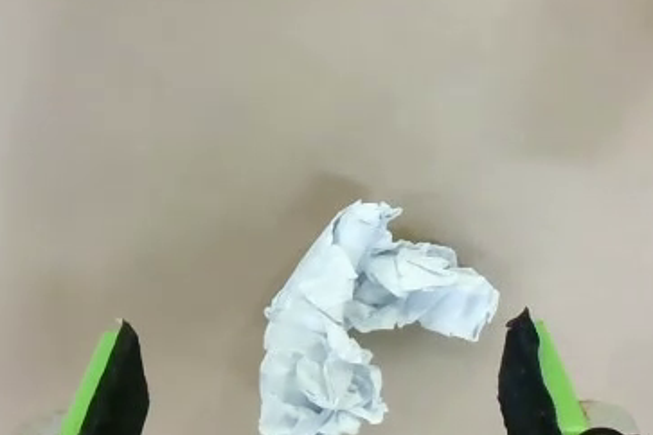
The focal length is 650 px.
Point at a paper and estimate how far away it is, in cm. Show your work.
Position in the image: (362, 281)
Endpoints: (260, 430), (438, 244)
Span in the image = sqrt((438 - 260)^2 + (430 - 244)^2) = 257 px
True span: about 7.1 cm
Distance = focal length * true span / span in the image = 650 * 7.1 / 257 = 18.0 cm
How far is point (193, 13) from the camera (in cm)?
19.0
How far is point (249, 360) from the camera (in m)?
0.198
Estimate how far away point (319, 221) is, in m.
0.194
